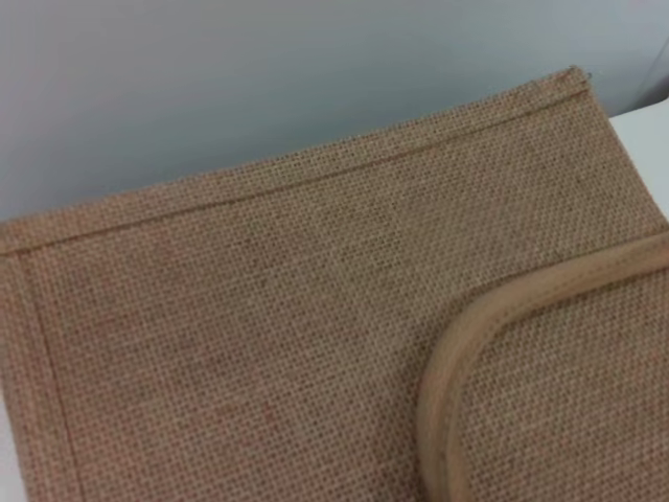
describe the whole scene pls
A coarse-woven brown bag fills most of the frame, with a stitched seam along its top edge and a rounded handle looping in from the right. Behind it is a smooth pale grey surface, with a bit of white and a dark patch at the right edge. The image is slightly blurry.
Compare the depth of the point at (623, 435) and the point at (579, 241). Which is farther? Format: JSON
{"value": "point at (579, 241)"}
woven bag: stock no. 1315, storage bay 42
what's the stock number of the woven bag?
1315
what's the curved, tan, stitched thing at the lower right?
a bag handle
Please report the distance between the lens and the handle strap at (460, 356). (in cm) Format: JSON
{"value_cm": 21.3}
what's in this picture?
A close-up of a brown woven burlap-style bag with a tan handle, against a pale grey background.
